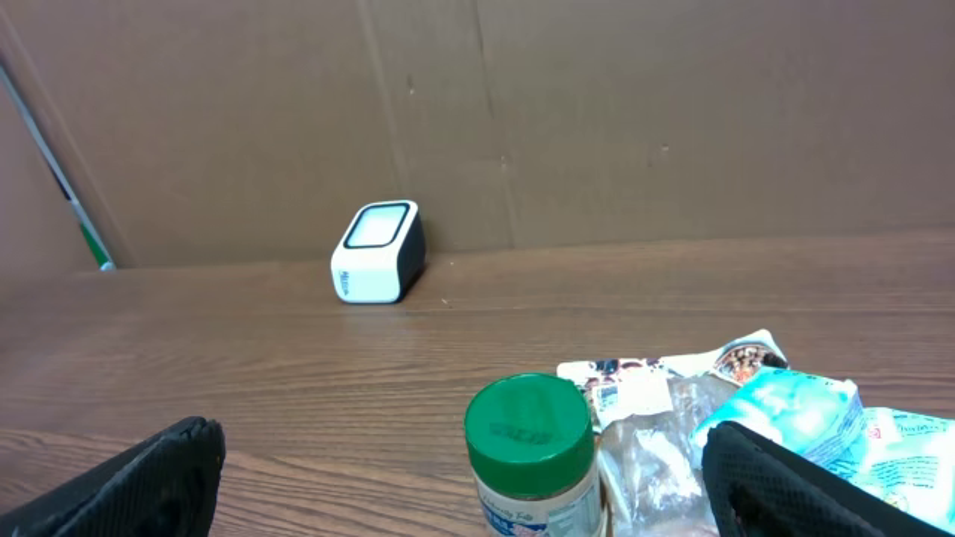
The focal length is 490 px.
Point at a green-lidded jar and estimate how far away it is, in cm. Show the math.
Position in the image: (525, 449)
Edge pixels: (473, 469), (595, 449)
Span in the image = sqrt((595 - 473)**2 + (469 - 449)**2) = 124 px
True span ~ 6.1 cm
Depth = focal length * true span / span in the image = 490 * 6.1 / 124 = 24.1 cm
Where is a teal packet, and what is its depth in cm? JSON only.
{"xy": [799, 410], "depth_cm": 23.5}
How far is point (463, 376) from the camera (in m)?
0.425
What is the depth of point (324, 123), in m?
0.666
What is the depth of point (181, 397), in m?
0.474
